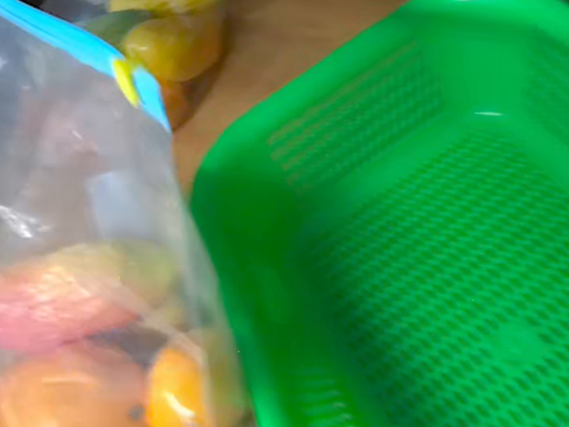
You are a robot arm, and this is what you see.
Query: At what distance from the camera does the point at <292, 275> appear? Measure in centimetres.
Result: 42.2 centimetres
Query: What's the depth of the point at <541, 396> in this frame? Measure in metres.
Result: 0.334 metres
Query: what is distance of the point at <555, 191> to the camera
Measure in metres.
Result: 0.387 metres
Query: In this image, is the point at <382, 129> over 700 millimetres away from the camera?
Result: No
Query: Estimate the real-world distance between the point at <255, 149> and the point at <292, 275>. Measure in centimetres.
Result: 8.9 centimetres
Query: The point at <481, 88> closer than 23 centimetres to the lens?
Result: No
